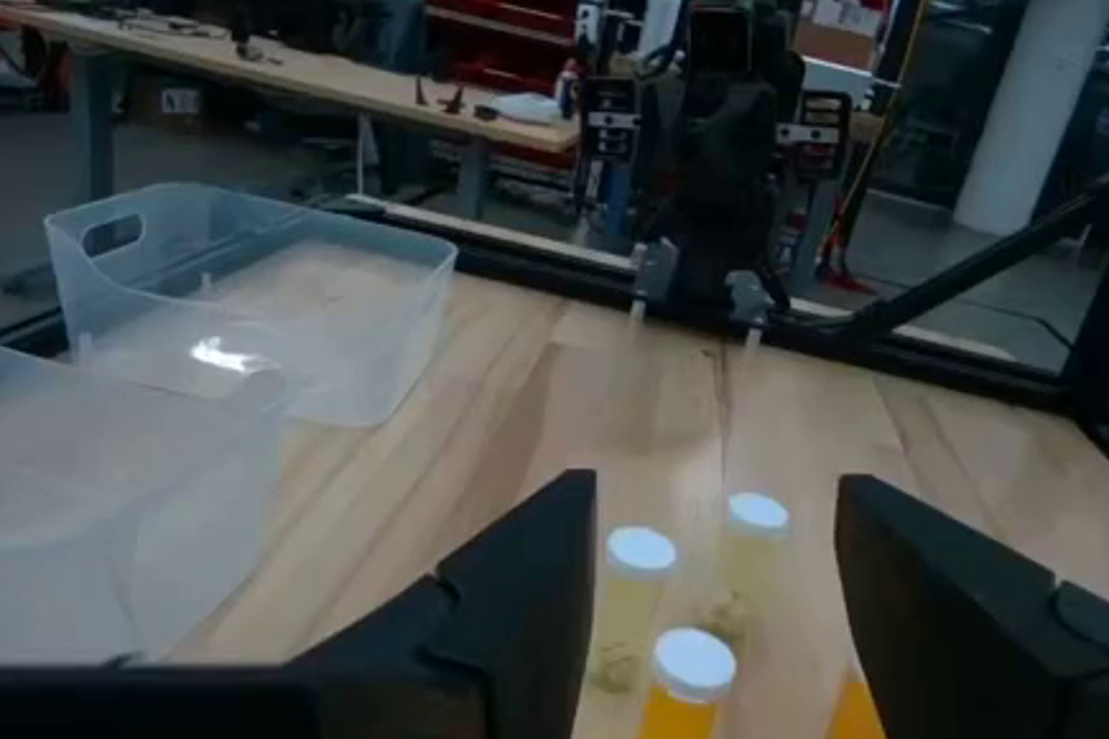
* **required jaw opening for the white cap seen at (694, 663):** 1.0 inches
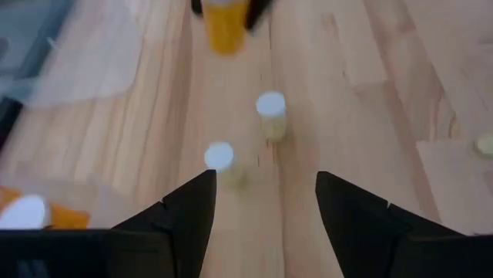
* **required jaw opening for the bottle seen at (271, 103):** 0.9 inches
